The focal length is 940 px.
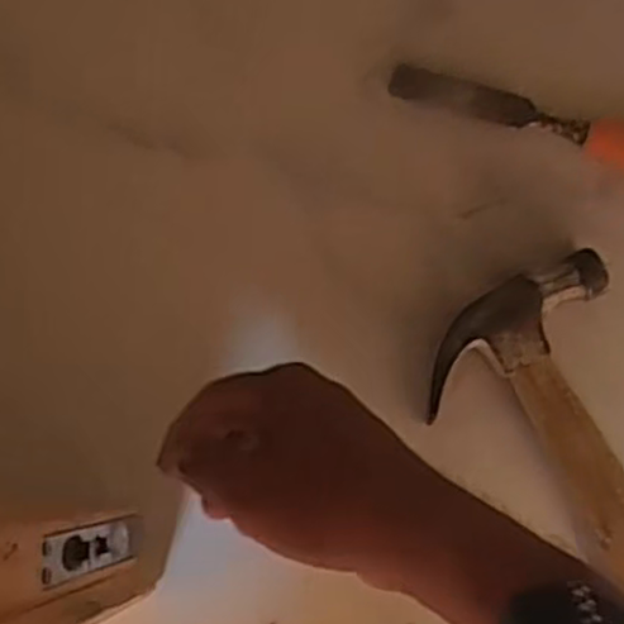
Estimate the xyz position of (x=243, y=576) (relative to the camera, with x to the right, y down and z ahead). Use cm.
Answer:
(-3.9, 15.1, 52.0)

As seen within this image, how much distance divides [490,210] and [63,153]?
0.25 m

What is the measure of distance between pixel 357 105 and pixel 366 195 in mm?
54

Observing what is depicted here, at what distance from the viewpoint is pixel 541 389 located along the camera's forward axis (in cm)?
50.2

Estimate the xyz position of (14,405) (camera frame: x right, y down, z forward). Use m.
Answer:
(-0.174, 0.056, 0.549)

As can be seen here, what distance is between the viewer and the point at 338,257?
0.54 metres

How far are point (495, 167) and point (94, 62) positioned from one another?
244mm

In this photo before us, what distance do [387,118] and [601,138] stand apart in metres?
0.12

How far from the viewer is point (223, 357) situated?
54.0 centimetres

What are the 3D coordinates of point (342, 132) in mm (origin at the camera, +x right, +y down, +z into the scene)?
(18, -102, 557)

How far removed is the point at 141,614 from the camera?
1.710 feet

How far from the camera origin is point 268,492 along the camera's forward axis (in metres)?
0.37

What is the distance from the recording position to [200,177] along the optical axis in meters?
0.56

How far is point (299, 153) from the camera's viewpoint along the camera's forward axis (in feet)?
1.82

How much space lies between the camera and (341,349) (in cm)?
52.6

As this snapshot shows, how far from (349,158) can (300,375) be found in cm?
20.2

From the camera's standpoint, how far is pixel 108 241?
560 mm

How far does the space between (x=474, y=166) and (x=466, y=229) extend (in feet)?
0.12
